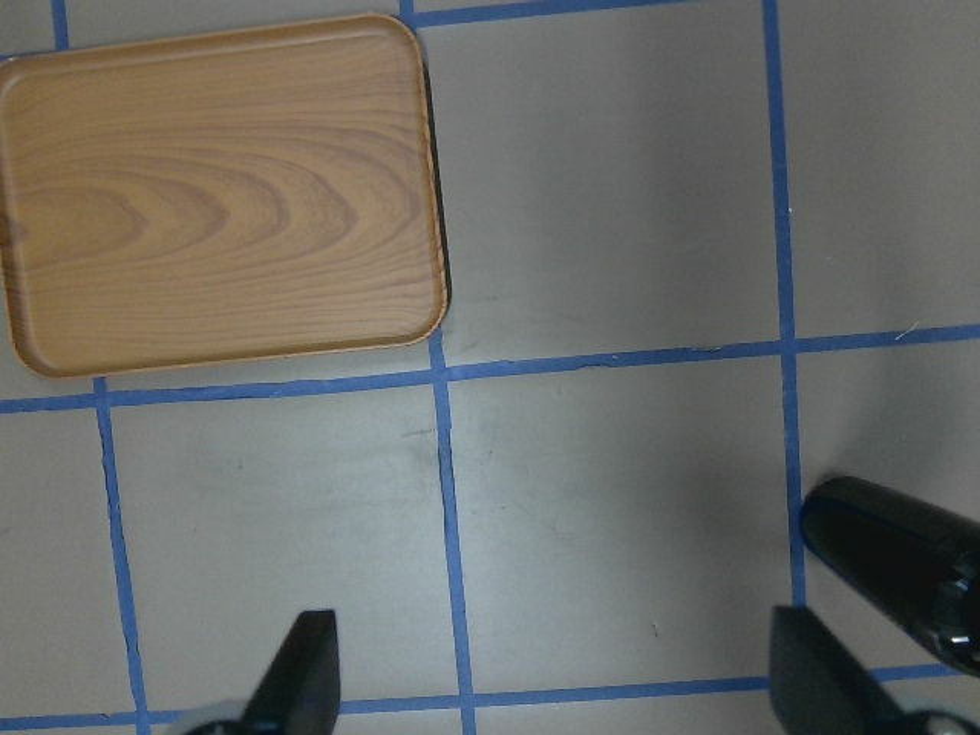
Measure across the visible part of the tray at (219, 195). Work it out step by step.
Physical size ≈ 22.1 cm
Edge pixels: (199, 37), (233, 358)
Size in the image = √((233 − 199)² + (358 − 37)²) = 323 px
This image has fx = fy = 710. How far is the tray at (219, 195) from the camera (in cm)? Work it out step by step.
Distance from the camera = focal length × physical size ÷ size in the image = 710 × 22.1 ÷ 323 = 48.6 cm
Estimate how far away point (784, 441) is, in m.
0.494
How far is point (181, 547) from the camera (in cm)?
51.3
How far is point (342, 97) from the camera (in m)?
0.482
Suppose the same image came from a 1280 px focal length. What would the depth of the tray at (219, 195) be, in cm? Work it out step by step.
Distance from the camera = focal length × physical size ÷ size in the image = 1280 × 22.1 ÷ 323 = 87.6 cm
